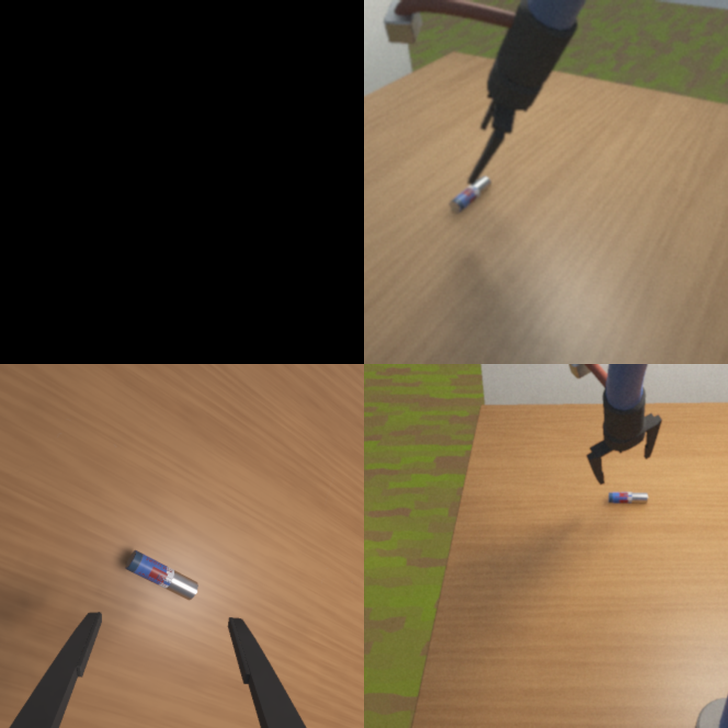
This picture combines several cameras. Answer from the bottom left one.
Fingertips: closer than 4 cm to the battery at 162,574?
No.
